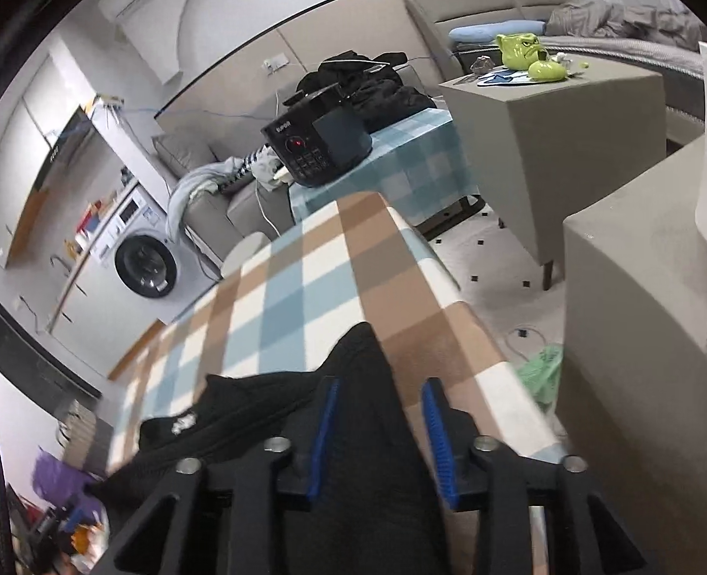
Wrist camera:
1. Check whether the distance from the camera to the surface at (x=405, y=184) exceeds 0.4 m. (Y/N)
Y.
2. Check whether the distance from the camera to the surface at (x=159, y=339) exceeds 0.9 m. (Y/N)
N.
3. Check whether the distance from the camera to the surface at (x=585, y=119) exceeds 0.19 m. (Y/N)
Y.
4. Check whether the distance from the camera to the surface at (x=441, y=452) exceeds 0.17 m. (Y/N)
N.
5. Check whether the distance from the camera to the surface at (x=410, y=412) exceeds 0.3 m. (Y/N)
N.
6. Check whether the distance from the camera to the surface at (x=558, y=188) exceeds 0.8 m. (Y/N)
N.
